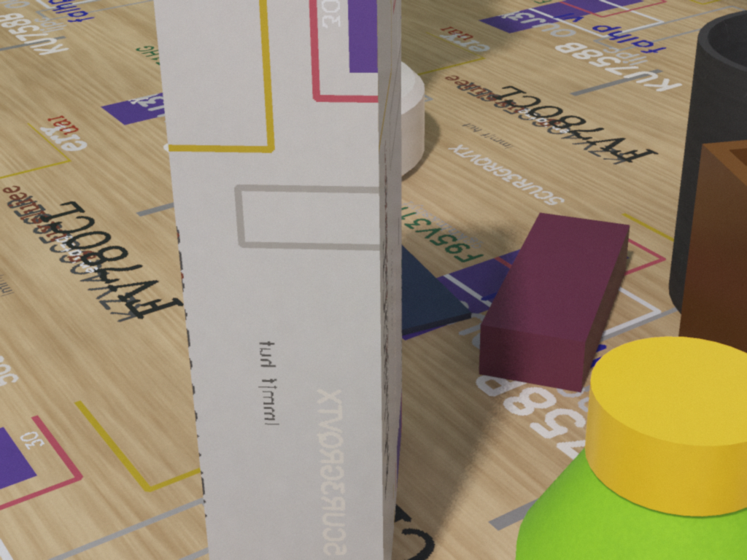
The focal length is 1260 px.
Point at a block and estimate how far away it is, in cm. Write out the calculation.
Pixel: (554, 302)
Opposite edges: (503, 281), (607, 318)
Size in the image = sqrt((607 - 503)^2 + (318 - 281)^2) = 110 px
True size: about 3.6 cm
Distance = focal length * true size / size in the image = 1260 * 3.6 / 110 = 41.2 cm
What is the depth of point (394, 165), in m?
0.296
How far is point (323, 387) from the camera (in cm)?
26.4
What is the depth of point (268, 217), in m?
0.245
